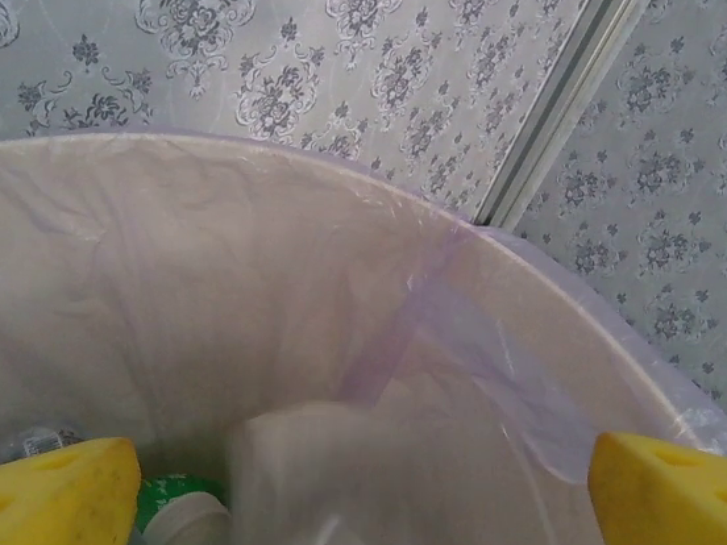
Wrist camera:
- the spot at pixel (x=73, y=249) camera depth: 18.4 centimeters
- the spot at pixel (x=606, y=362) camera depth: 15.0 centimeters
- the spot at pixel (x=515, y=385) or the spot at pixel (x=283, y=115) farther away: The spot at pixel (x=283, y=115)
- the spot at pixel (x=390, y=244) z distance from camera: 18.8 centimeters
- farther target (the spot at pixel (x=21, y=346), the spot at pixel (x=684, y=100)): The spot at pixel (x=684, y=100)
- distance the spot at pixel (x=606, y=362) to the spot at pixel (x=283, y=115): 26.7 centimeters
